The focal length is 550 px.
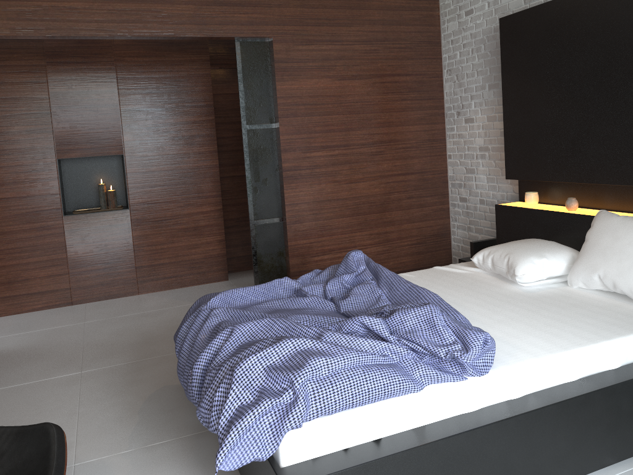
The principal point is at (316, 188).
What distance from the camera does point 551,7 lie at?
3324 mm

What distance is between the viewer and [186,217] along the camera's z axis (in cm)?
517

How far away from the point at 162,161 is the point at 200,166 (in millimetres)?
355

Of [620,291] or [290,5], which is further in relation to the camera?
[290,5]

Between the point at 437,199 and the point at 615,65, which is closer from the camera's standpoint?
the point at 615,65

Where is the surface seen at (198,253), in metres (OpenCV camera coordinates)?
(-1.13, 0.62, 5.23)

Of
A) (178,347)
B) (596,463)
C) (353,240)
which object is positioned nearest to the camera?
(596,463)

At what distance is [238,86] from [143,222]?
172 centimetres

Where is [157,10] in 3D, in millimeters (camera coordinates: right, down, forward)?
(-1104, -1242, 3801)

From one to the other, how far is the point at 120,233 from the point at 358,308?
3.14 metres

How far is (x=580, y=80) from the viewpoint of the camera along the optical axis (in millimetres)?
3179

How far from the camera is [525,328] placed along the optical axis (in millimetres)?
2334

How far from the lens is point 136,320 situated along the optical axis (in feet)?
14.1

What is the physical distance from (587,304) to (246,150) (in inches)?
101

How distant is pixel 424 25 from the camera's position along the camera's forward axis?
181 inches

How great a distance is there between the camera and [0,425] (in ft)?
8.92

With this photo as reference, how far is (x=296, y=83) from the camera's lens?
13.8 ft

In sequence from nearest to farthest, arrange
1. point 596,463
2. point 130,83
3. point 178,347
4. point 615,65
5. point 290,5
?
point 596,463 < point 178,347 < point 615,65 < point 290,5 < point 130,83

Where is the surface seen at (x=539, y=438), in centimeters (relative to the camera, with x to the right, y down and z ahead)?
(76, 85, 187)

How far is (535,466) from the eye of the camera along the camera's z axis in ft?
6.13

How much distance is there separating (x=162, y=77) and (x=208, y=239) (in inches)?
62.0

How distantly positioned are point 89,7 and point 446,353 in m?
3.18
